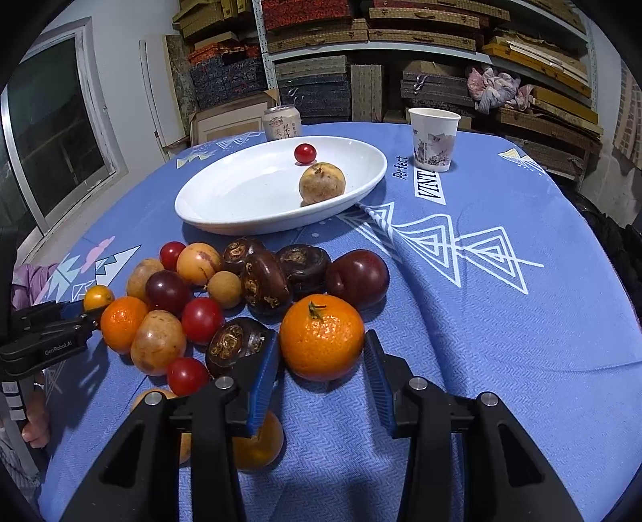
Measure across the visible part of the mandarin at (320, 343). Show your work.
Actual size ≈ 4.3 cm
Edges: (314, 381), (328, 295)
Apparent size = sqrt((328 - 314)^2 + (381 - 295)^2) = 87 px
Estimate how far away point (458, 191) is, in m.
0.255
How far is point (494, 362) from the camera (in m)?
0.114
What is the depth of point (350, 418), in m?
0.112
